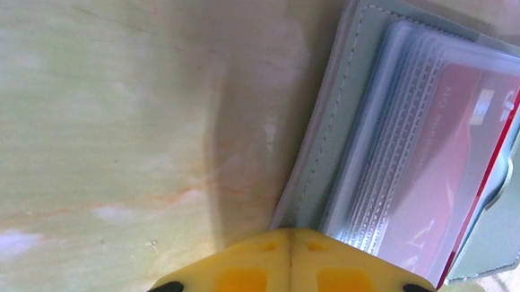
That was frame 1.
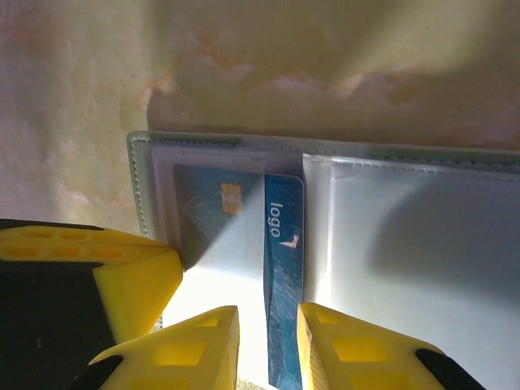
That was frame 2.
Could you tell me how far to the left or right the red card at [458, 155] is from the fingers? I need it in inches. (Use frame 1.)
right: 1.9

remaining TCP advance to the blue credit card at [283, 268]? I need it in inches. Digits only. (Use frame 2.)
0.6

